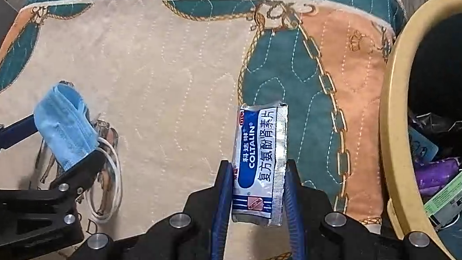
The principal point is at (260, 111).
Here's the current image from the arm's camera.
### How many inches is the sachet from the camera along each axis? The axes are x right, y down, z forward; give signed x, y, z.
(0.0, 1.0, 4.6)

